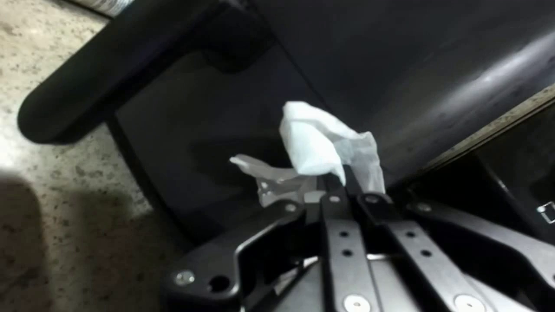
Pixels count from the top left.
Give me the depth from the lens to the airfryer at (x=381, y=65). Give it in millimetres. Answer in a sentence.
The airfryer at (x=381, y=65) sits 168mm from the camera.

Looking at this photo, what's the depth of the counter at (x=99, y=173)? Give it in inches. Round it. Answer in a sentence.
The range from the camera to the counter at (x=99, y=173) is 9in.

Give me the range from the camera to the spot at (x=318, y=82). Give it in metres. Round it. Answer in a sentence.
Measured from the camera, the spot at (x=318, y=82) is 0.18m away.

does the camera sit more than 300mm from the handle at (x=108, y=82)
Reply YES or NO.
NO.

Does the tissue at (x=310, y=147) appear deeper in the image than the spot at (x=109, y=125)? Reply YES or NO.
NO.

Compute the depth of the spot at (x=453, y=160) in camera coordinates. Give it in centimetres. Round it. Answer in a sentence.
The spot at (x=453, y=160) sits 26cm from the camera.

